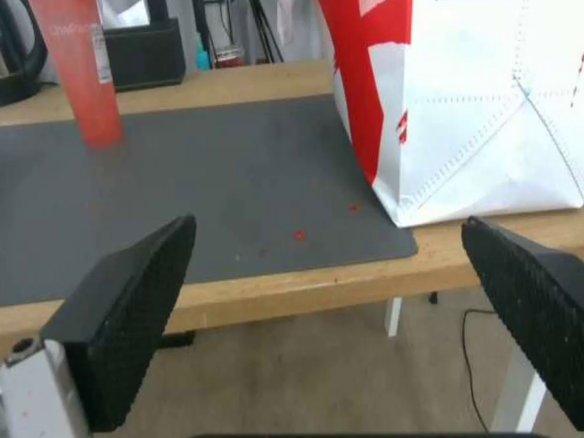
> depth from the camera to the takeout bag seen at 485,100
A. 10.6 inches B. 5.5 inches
A.
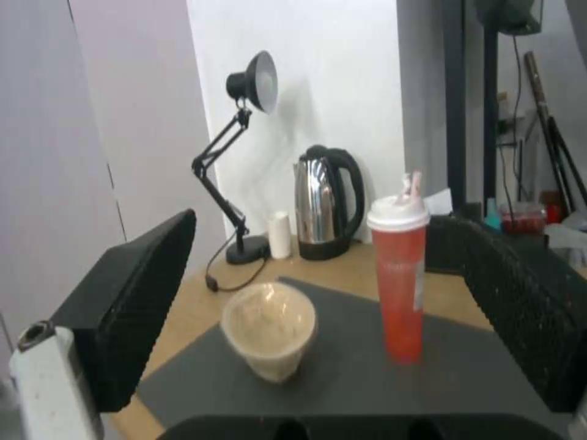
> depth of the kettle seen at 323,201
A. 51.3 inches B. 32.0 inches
B.
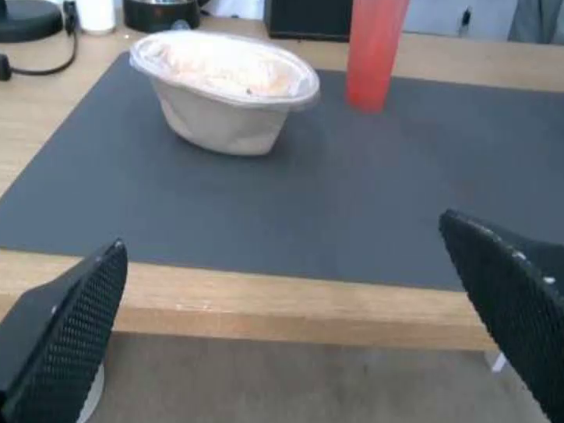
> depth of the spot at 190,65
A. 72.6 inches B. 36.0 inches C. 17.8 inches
C.
